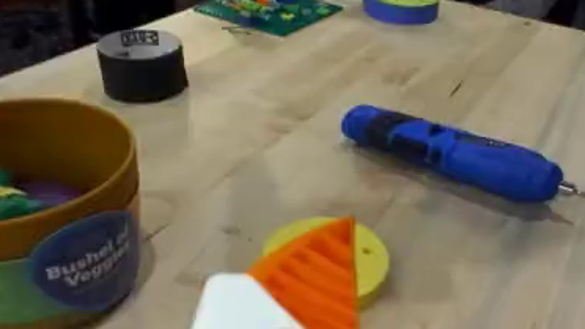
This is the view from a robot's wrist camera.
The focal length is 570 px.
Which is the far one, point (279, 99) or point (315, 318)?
point (279, 99)

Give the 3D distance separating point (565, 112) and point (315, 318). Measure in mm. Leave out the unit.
578

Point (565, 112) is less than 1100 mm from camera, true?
Yes.

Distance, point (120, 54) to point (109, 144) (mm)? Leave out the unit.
240

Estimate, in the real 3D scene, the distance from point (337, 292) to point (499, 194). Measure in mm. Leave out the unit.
355

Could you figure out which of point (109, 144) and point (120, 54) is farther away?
point (120, 54)

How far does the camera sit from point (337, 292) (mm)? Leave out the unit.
160

